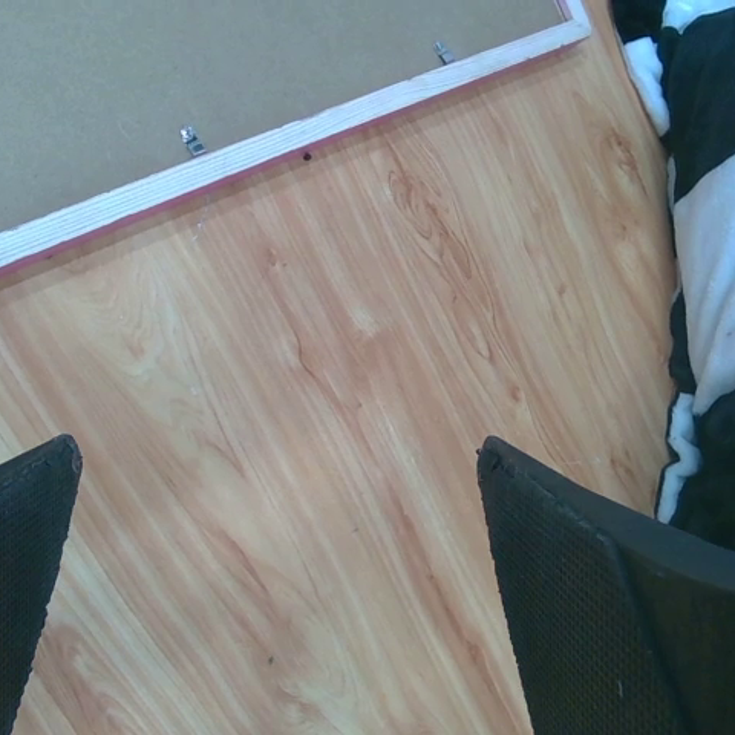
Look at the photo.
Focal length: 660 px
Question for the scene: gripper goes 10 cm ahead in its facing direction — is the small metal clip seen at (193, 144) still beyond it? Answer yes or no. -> Yes.
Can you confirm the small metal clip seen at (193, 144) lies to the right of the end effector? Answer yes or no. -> No.
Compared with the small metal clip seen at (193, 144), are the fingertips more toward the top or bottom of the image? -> Bottom.
